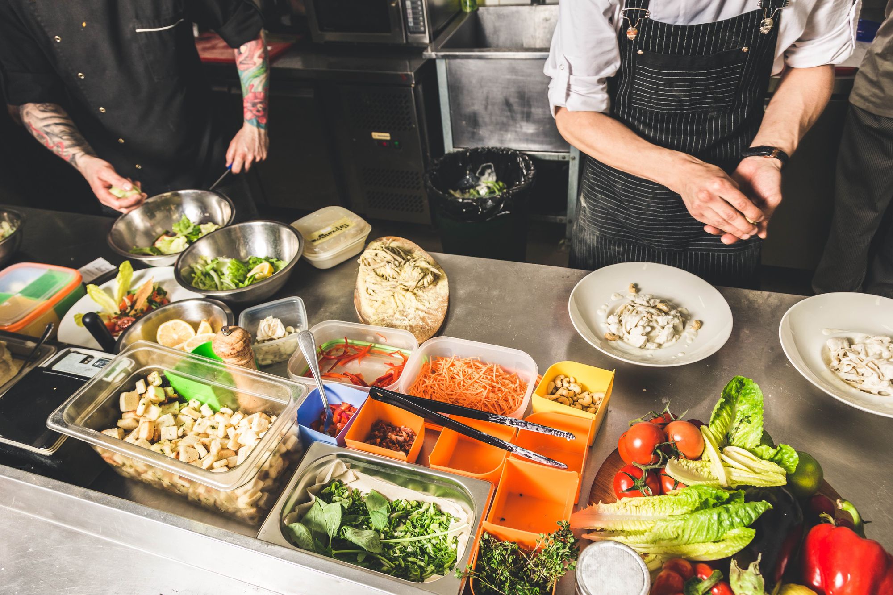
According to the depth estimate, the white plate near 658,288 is 102cm from the camera.
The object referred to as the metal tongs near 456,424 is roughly 28cm long.
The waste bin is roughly 32cm across.
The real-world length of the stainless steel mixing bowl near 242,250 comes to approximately 25cm.
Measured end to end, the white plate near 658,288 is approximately 26cm.
